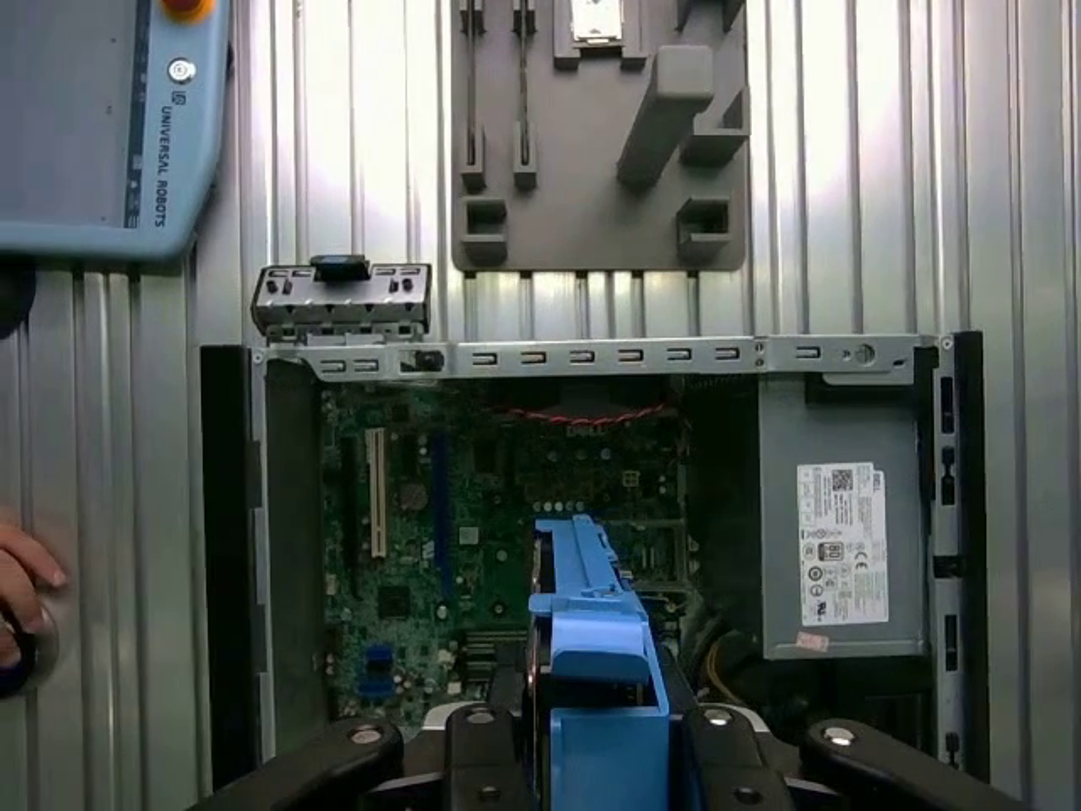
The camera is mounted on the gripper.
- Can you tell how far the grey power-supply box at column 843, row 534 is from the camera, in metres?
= 0.319
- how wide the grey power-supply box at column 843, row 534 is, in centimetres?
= 7.6
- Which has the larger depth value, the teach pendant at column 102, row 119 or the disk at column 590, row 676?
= teach pendant
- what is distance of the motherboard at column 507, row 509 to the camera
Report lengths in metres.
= 0.459
